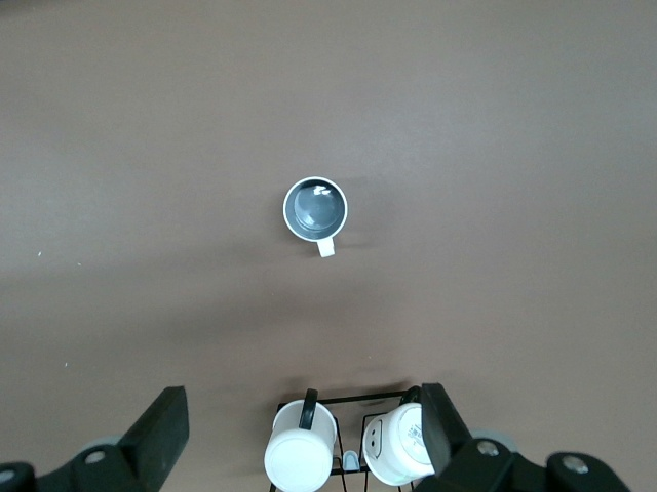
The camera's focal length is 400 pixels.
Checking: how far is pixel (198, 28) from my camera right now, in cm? 56.6 cm
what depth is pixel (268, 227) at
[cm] 61.0 cm
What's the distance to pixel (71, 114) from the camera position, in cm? 58.8 cm
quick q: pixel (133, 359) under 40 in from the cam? Yes
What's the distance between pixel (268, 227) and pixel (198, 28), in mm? 303 mm
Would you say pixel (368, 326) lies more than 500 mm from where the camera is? Yes
